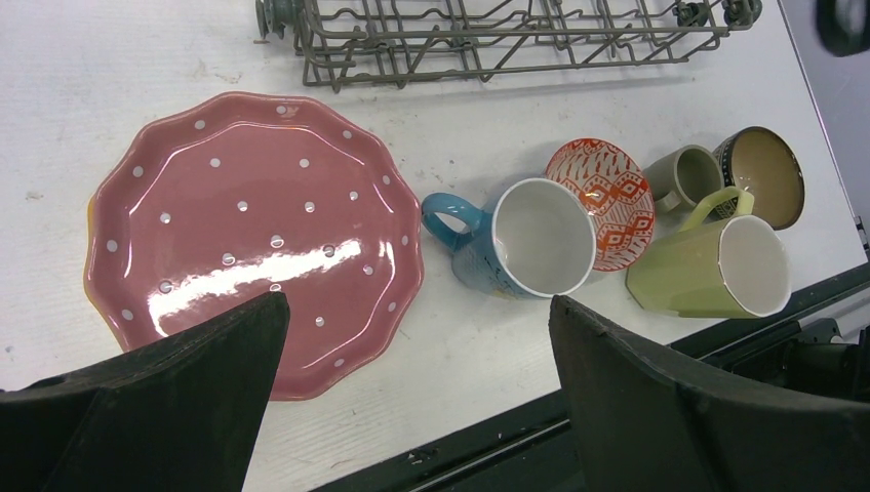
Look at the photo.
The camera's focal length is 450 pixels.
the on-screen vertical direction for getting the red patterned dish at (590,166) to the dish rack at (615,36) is up
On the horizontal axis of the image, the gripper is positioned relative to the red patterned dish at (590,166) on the left.
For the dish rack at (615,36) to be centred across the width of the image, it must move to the left.
